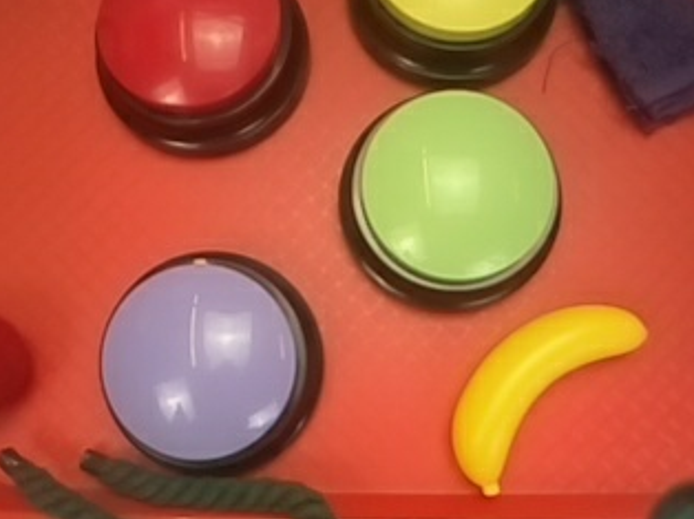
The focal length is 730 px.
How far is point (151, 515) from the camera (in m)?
0.28
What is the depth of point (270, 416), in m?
0.26
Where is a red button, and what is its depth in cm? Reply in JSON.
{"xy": [193, 25], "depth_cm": 27.0}
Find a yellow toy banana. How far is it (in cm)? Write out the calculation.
Location: (538, 378)
Edges: (456, 461), (607, 306)
Apparent span = √((607 - 456)² + (461 - 306)²) = 216 px
True span ≈ 8.3 cm
Distance from the camera = focal length · true span / apparent span = 730 · 8.3 / 216 = 28.1 cm
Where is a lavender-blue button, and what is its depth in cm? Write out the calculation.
Location: (206, 356)
Edges: (204, 259), (204, 467)
Apparent span = 467 - 259 = 208 px
True span ≈ 7.6 cm
Distance from the camera = focal length · true span / apparent span = 730 · 7.6 / 208 = 26.7 cm
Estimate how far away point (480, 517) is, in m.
0.28
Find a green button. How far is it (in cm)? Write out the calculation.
Location: (456, 193)
Edges: (454, 91), (454, 305)
Apparent span = 305 - 91 = 214 px
True span ≈ 8.1 cm
Distance from the camera = focal length · true span / apparent span = 730 · 8.1 / 214 = 27.6 cm
